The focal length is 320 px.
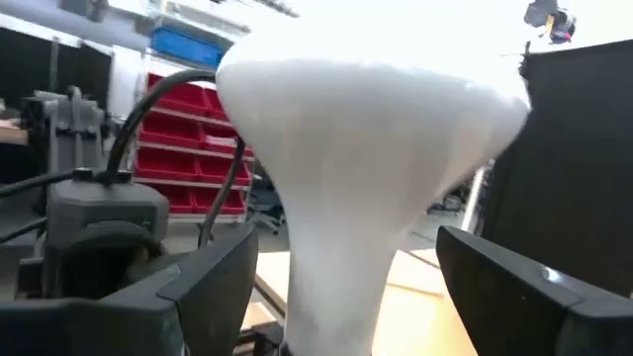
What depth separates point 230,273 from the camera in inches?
3.13

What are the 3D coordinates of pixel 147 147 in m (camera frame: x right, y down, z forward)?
(-1.500, -0.280, 2.782)

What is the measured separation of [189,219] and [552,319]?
128.52 inches

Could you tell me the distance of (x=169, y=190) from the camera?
2.961 metres

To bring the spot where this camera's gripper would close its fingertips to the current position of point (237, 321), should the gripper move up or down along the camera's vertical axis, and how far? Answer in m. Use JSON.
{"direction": "down", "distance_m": 0.020}

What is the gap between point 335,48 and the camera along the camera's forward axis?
2.89 inches

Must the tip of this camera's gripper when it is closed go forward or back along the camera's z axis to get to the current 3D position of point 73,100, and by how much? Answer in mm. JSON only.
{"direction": "forward", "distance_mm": 217}

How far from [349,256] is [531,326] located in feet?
0.146

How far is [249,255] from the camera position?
0.094 meters

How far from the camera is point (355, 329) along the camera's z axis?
9.8cm

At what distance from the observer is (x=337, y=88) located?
73mm

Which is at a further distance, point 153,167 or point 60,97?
point 153,167

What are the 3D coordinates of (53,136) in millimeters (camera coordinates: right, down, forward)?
(-246, -40, 292)

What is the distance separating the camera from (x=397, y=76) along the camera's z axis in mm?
71

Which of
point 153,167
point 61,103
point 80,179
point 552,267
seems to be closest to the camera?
point 80,179

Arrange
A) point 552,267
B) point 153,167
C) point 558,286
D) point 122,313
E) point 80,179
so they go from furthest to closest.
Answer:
point 153,167 → point 552,267 → point 80,179 → point 558,286 → point 122,313

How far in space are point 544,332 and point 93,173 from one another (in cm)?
21.8

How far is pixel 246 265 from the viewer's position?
91mm

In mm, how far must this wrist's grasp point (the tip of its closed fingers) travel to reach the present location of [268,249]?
3201

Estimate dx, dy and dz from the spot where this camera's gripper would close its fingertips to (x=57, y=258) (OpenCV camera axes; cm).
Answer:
(-15.1, 2.4, 6.0)

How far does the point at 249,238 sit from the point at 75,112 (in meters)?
0.331

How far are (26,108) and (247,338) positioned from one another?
19.69 inches

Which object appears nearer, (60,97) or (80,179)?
(80,179)

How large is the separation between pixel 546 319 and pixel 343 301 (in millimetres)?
50

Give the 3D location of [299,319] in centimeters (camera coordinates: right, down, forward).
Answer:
(-0.6, 4.4, 10.0)

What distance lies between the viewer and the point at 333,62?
73mm

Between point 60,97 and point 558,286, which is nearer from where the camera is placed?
point 558,286
